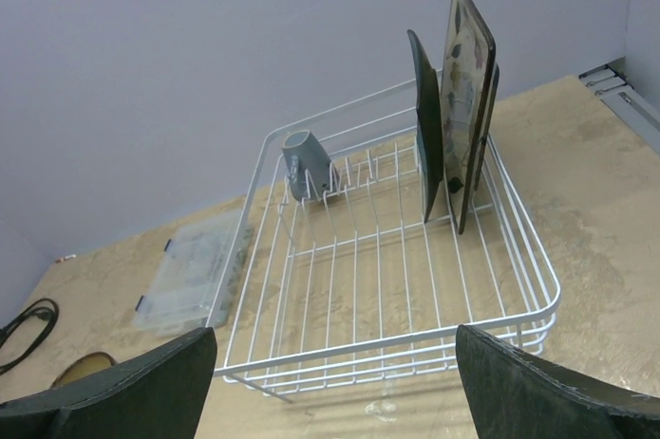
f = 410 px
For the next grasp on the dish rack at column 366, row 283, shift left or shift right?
right
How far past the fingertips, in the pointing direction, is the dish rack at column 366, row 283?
24.9 cm
